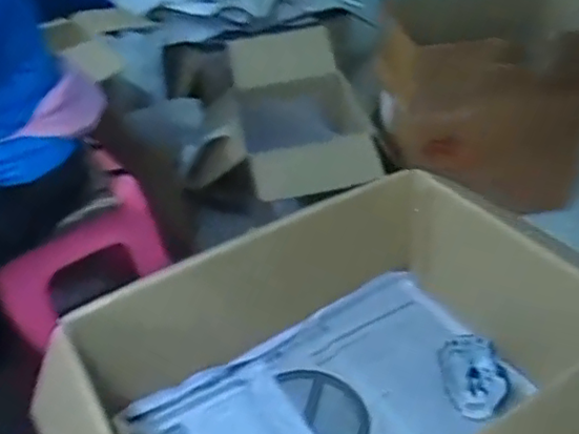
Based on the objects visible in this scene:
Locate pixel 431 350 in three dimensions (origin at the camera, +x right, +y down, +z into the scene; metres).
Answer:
(0.188, 0.177, 0.877)

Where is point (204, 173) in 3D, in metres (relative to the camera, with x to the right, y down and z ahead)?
(-0.214, -0.109, 1.635)

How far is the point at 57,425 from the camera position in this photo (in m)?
0.67

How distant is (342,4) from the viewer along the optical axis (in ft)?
7.22

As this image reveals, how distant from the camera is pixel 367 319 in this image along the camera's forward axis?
3.052ft

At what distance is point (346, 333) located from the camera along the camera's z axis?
922mm

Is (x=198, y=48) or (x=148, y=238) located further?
(x=198, y=48)

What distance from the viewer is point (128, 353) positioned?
0.77 m

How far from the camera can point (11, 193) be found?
1050 mm

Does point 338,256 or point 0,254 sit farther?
point 0,254

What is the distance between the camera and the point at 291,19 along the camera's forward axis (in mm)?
2080

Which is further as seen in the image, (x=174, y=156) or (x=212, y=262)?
(x=174, y=156)

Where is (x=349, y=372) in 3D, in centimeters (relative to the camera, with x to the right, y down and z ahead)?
(8.0, 20.8, 88.5)

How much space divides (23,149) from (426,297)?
0.65 m

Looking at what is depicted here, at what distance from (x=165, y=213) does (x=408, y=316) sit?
1133 mm

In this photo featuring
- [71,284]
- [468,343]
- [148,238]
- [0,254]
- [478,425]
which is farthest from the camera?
[71,284]

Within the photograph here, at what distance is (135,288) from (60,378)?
12.4 centimetres

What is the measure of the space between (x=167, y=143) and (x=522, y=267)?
1.15 metres

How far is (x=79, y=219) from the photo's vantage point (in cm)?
113.0

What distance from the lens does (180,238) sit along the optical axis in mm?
1965

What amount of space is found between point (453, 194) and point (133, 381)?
18.24 inches

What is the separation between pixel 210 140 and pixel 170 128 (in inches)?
7.76

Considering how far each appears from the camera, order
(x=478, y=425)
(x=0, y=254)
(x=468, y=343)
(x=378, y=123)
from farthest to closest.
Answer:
(x=378, y=123)
(x=0, y=254)
(x=468, y=343)
(x=478, y=425)
